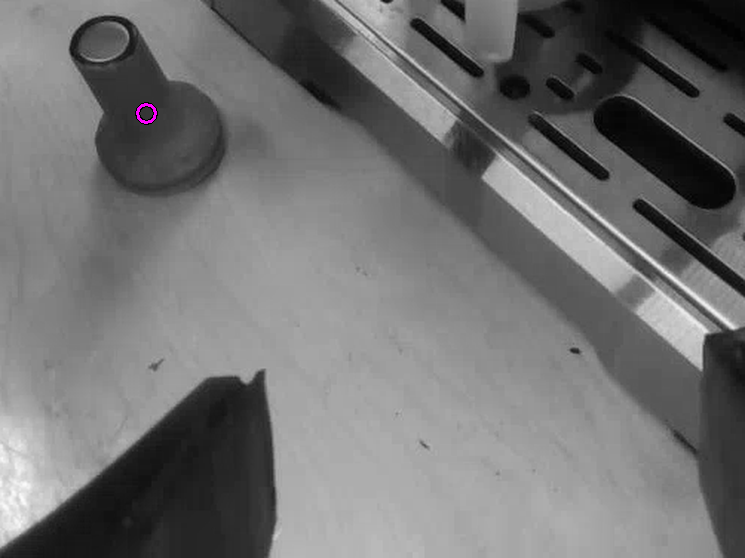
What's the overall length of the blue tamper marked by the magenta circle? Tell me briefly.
I make the blue tamper marked by the magenta circle about 7.2 centimeters.
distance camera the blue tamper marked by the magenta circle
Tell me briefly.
Its depth is about 34.6 centimeters.
